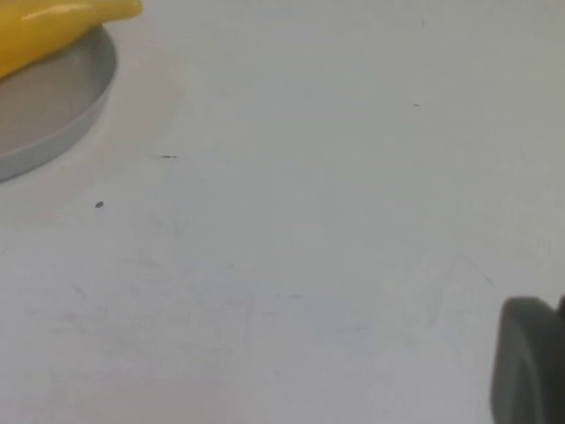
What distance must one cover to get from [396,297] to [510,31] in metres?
0.271

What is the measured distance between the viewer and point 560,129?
1.372 feet

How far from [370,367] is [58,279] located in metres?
0.126

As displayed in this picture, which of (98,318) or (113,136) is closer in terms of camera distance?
(98,318)

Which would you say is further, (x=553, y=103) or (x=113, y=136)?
(x=553, y=103)

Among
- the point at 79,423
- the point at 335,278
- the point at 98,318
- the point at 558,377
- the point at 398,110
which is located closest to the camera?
the point at 558,377

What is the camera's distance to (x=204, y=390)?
0.263 meters

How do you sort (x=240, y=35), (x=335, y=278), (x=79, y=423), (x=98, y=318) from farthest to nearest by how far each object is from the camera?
(x=240, y=35), (x=335, y=278), (x=98, y=318), (x=79, y=423)

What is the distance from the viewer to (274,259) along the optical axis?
0.316 metres

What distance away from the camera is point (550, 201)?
36.7cm

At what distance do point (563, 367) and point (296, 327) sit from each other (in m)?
0.200

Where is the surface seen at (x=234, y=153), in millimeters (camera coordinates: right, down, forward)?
(-24, -29, 370)

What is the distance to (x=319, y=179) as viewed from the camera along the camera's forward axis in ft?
1.185

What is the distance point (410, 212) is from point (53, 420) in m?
0.183

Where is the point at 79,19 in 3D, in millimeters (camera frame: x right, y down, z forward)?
(-109, -104, 404)

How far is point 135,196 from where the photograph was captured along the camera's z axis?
0.337 metres

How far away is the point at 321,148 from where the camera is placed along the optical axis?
1.249 ft

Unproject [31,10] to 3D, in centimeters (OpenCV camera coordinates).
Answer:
(-12.9, -10.4, 38.6)

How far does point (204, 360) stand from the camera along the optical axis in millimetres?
273

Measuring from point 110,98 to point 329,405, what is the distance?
0.698 feet

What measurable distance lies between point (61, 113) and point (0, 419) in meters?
0.178

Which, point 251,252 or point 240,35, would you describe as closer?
point 251,252

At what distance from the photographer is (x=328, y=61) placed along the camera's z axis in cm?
44.9
